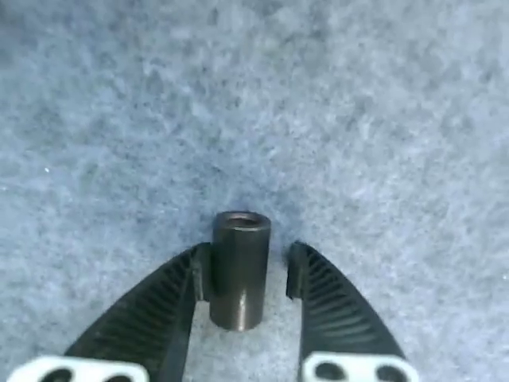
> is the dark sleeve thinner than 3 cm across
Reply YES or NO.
YES
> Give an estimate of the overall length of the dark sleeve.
4.0 cm
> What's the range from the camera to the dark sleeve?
11.7 cm
